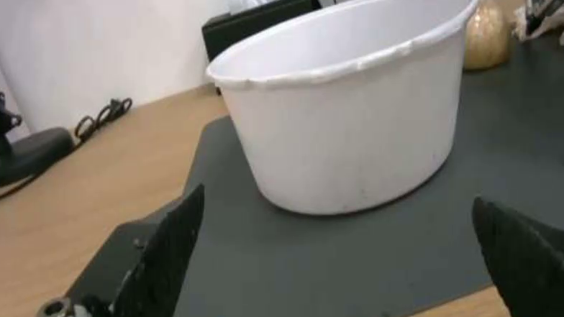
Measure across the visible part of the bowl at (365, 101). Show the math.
Actual size ≈ 16.8 cm
Edge pixels: (241, 143), (461, 70)
Size in the image = sqrt((461 - 241)^2 + (143 - 70)^2) = 232 px
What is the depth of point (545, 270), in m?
0.09
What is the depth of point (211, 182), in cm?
37.1
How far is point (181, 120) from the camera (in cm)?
59.1
